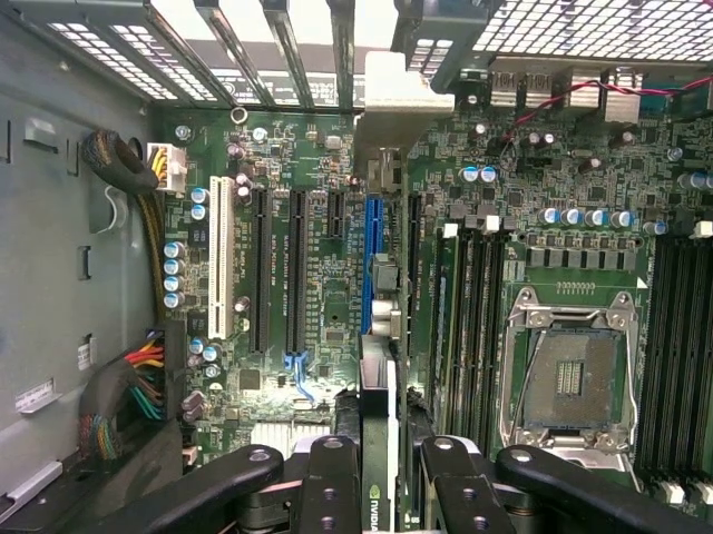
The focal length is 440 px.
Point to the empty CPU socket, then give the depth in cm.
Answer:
[568,378], 24.9 cm

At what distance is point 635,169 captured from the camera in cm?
24.1

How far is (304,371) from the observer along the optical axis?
0.808 ft

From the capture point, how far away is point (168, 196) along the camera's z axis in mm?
239

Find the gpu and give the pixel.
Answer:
(377, 428)

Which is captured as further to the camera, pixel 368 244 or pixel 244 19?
pixel 368 244

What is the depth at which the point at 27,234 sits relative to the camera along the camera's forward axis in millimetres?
151

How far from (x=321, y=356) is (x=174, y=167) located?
126 mm

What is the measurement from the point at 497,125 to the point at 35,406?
0.805ft

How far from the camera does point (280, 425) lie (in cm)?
24.8

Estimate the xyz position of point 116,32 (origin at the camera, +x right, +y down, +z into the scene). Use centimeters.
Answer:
(-8.1, -8.1, 14.6)

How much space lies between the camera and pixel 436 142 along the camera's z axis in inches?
9.41

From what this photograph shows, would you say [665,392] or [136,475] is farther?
[665,392]

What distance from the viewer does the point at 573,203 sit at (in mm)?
242

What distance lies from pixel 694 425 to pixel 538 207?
0.518 feet

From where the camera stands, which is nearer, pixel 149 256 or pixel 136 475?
pixel 136 475

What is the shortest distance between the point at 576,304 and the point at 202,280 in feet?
0.69

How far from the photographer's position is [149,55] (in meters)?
0.17

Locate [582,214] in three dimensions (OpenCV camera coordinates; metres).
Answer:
(0.126, -0.032, 0.242)

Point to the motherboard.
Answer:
(322, 279)
